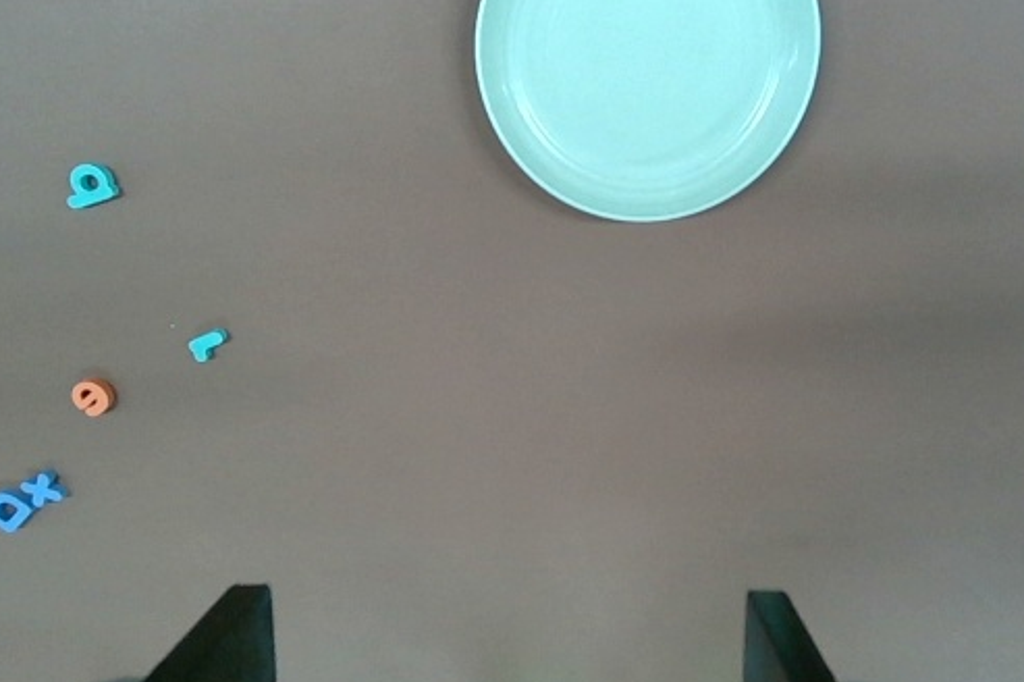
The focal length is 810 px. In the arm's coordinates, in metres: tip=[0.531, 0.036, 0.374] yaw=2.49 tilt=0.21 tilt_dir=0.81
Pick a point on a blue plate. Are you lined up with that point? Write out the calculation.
Blue plate: at (651, 9)
Spot straight below the gripper: (559, 221)
Error right in the picture ≈ 0.056 m
Error up in the picture ≈ 0.128 m
Picture right, in the arm's axes = (cos(yaw), sin(yaw)) = (cos(2.49), sin(2.49)) = (-0.795, 0.606)
Picture up, in the arm's axes = (-sin(yaw), cos(yaw)) = (-0.606, -0.795)
Move = error right × picture right + error up × picture up = 0.056 × (-0.795, 0.606) + 0.128 × (-0.606, -0.795) = (-0.122, -0.068) m
Target = tip + move = (0.531, 0.036) + (-0.122, -0.068) = (0.409, -0.032) m
Length of the move = √((-0.122)² + (-0.068)²) = 0.140 m
Lined up (within 0.02 m)? 0.140 ≥ 0.02, so no
